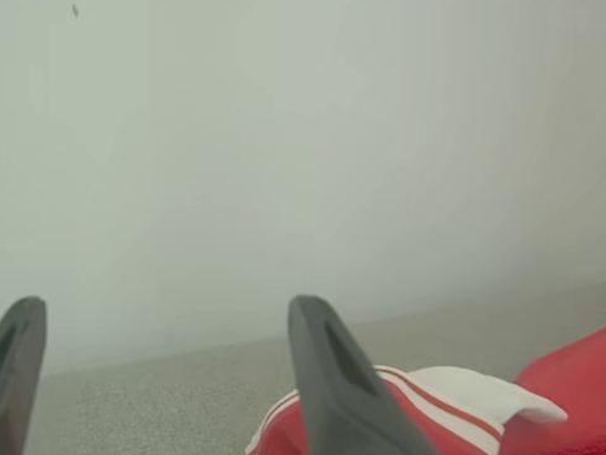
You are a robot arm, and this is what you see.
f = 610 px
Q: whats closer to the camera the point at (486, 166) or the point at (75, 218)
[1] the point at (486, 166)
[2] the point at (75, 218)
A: 2
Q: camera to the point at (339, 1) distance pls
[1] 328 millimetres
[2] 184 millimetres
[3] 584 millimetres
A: 3
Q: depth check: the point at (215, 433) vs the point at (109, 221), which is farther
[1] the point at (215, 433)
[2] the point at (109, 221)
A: 2
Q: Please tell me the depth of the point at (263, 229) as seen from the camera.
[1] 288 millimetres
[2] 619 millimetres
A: 2
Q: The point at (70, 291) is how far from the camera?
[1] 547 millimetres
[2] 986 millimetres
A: 1
